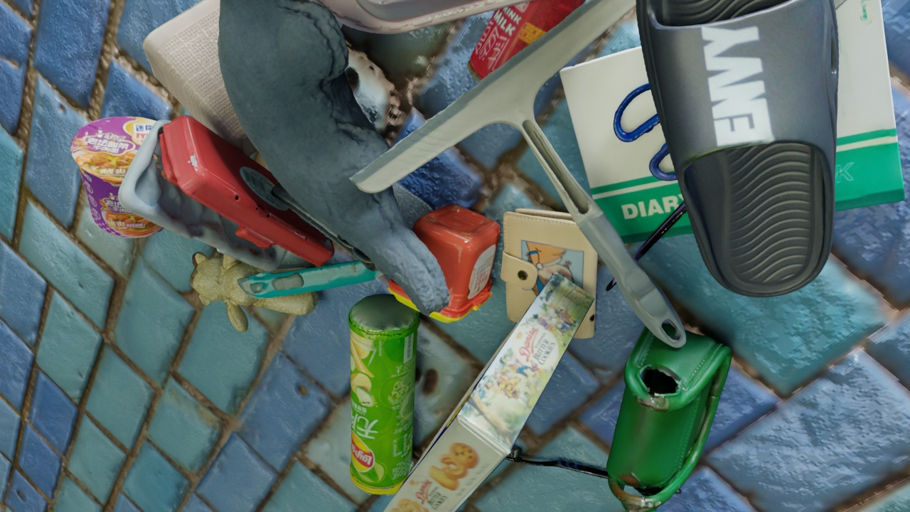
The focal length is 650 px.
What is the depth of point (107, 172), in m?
0.662
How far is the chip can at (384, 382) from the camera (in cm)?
68.5
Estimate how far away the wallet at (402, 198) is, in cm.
58.8
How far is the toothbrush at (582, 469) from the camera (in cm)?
64.5
